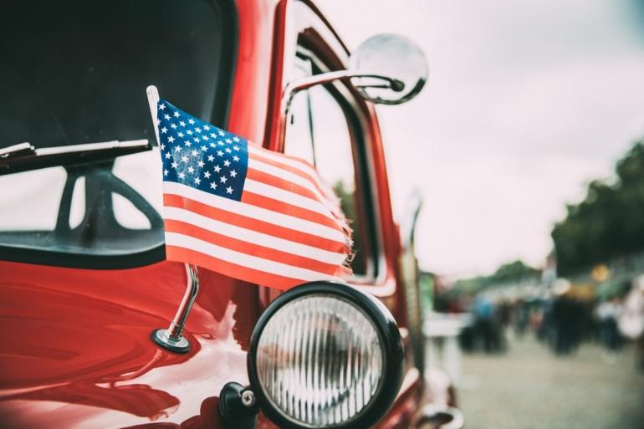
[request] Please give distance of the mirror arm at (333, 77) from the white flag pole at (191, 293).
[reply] 0.39 meters
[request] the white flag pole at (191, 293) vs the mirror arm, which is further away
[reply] The mirror arm
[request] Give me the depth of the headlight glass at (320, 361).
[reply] 1.06 meters
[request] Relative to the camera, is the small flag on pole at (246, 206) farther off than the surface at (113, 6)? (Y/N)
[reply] N
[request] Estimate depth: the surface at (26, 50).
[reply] 1.57 meters
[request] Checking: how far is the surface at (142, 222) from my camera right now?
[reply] 1.39 meters
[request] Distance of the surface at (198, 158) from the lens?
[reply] 1.23 meters
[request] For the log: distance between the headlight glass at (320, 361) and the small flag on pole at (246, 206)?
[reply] 0.29 meters
